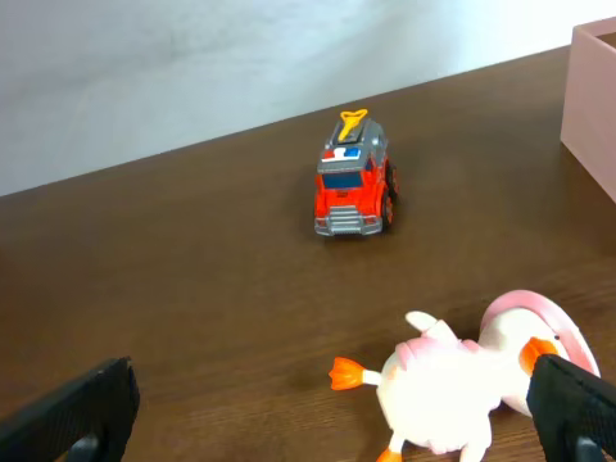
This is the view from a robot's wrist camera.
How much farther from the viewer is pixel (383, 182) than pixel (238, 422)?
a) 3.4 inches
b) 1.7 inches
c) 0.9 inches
a) 3.4 inches
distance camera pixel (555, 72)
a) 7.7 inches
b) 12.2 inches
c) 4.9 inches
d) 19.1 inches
d) 19.1 inches
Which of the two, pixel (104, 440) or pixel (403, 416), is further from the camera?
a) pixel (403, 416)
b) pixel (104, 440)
a) pixel (403, 416)
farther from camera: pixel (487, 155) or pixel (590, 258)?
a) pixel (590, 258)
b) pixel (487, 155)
b) pixel (487, 155)
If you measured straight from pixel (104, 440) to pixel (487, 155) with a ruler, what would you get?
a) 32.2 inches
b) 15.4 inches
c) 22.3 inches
b) 15.4 inches
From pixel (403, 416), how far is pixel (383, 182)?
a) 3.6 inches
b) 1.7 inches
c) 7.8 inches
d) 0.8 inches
c) 7.8 inches
